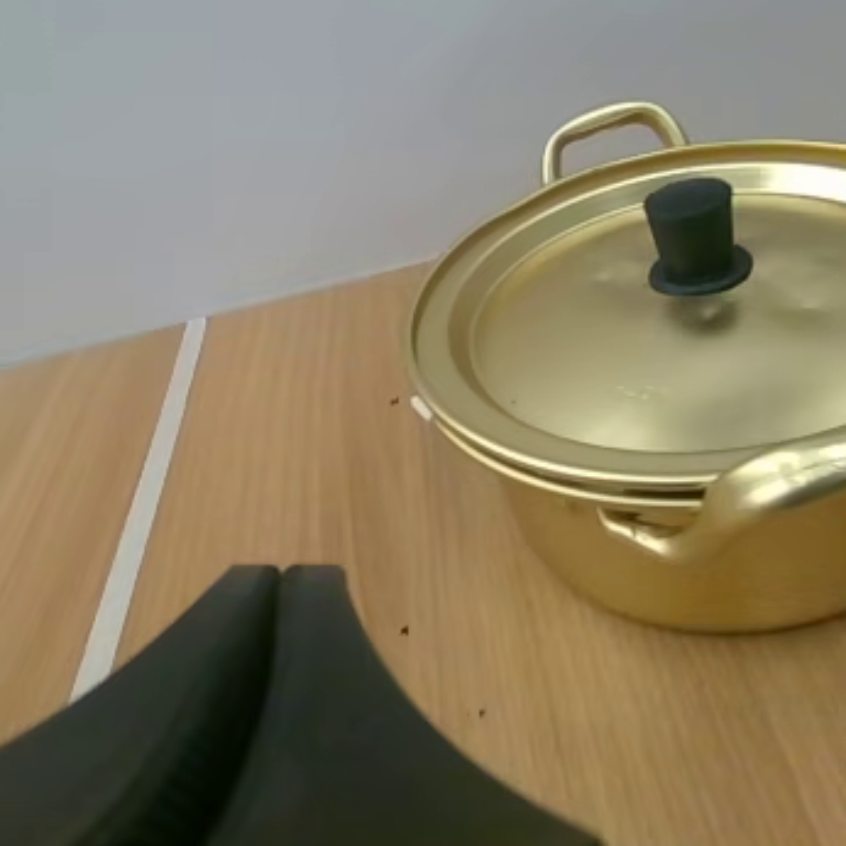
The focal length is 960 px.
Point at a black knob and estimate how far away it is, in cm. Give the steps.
Position in the image: (698, 235)
Endpoints: (693, 176), (701, 294)
Apparent span = √((701 - 693)² + (294 - 176)²) = 118 px
Physical span ≈ 3.2 cm
Depth = focal length · physical span / apparent span = 960 · 3.2 / 118 = 26.0 cm
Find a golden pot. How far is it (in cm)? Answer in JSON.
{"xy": [764, 492], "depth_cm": 18.1}
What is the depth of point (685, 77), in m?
0.435
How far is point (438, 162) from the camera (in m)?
0.458
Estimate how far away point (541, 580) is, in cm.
29.0
